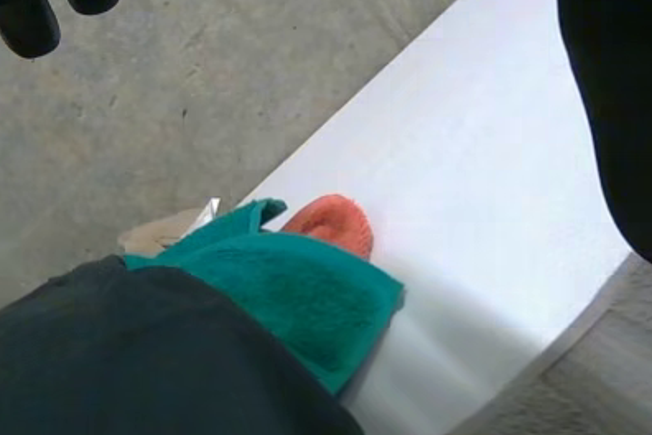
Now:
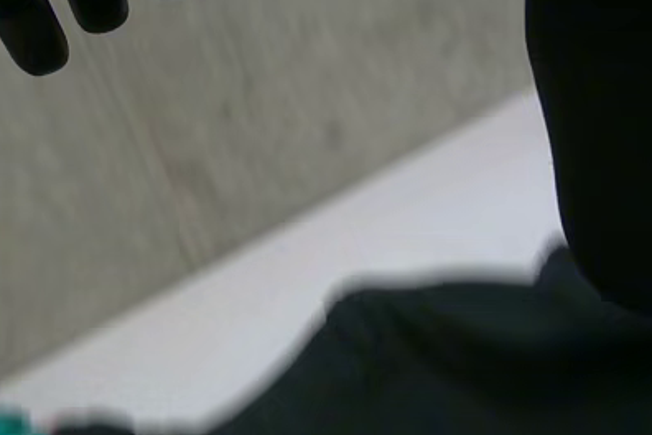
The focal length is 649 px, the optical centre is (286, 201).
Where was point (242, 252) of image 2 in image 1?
[448, 9]
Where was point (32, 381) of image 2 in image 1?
[272, 187]
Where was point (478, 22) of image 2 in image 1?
out of view
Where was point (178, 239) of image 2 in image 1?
[376, 12]
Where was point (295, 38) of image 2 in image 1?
out of view
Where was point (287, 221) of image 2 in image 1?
out of view
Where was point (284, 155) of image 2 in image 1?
out of view
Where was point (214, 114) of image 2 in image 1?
out of view
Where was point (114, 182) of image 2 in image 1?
out of view
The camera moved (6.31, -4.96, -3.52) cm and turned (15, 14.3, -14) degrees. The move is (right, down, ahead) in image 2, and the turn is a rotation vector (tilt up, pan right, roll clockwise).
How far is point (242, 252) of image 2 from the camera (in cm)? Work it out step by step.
Match in image 1: (448, 9)
Lens distortion: small
With the camera's turn undone = (448, 9) rotated by (-15, -14.3, 14) degrees = (299, 209)
Shift in x = 299 - 242 = 57 px
Pixels from centre = 299 - 286 = 13 px
Depth = (focal length * move right - pixels from centre * move ahead) / shift = (649 * 6.31 - 13 * (-3.52)) / 57 = (4095.19 - (-45.76)) / 57 = 4140.95 / 57 = 72.6 cm
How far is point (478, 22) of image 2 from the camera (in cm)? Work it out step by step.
Match in image 1: out of view, so can't triangulate
Estimated depth: about 85.4 cm
